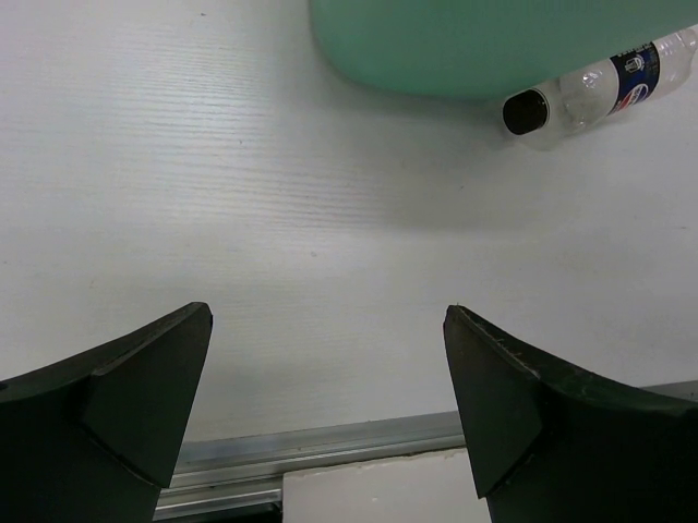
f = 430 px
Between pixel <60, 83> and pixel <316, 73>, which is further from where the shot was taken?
pixel <316, 73>

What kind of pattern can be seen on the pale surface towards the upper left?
Faint, fine wood-grain-like lines

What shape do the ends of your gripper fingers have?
They taper to blunt, wedge-like points.

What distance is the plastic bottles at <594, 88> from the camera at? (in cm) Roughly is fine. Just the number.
31

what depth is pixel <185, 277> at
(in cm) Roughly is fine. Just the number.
29

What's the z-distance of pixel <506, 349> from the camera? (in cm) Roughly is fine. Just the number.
10

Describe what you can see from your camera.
I'm looking at a pale, whitish surface with my two dark gripper fingers reaching in from the lower corners. At the top there's part of a smooth green object, with a clear plastic bottle lying partly behind it on the right. A grey metallic strip runs along the bottom edge of the surface.

